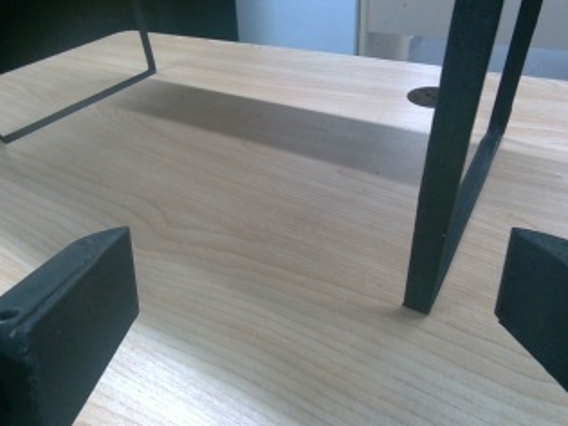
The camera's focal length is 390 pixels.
is the spot at (309, 18) behind the spot at (379, 396) depth-wise
(yes/no)
yes
Is the spot at (431, 253) set back farther from the camera than the spot at (192, 91)? (yes/no)
no
how far away is the spot at (329, 175) from the camera in this shot
Answer in centimeters.
30.4 centimetres
How far do you reckon the spot at (379, 396) is from the spot at (431, 253)? Answer in centimeters.
6.7 centimetres
